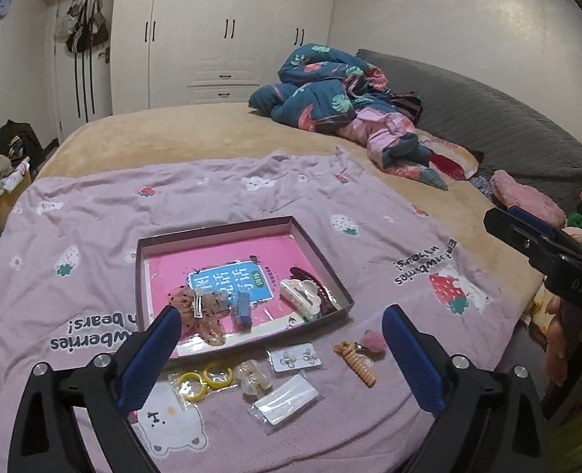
* **farther from lens, the pink pompom clip @ (374,339) or the shallow brown box @ (216,231):** the shallow brown box
* **point-to-point distance the surface at (214,93)–the shallow brown box @ (216,231):** 242.2 cm
* **depth to the blanket @ (76,306):** 27.6 cm
* **camera-nearest of the spotted bow clip @ (203,311) and the surface at (336,76):** the spotted bow clip @ (203,311)
* **the orange spiral clip @ (355,367) camera depth:** 30.5 cm
* **spatial distance the orange spiral clip @ (355,367) to the white packet @ (284,401):** 11.2 cm
* **depth at the blue clip @ (241,308):** 32.9 cm
* **less depth (the white packet @ (284,401) vs the earring card @ (295,358)):** the white packet
